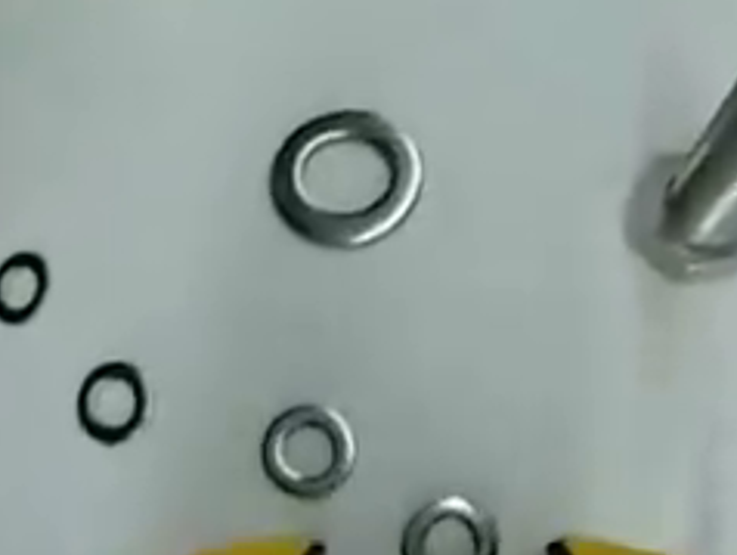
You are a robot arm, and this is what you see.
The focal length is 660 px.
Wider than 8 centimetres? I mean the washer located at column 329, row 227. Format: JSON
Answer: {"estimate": false}
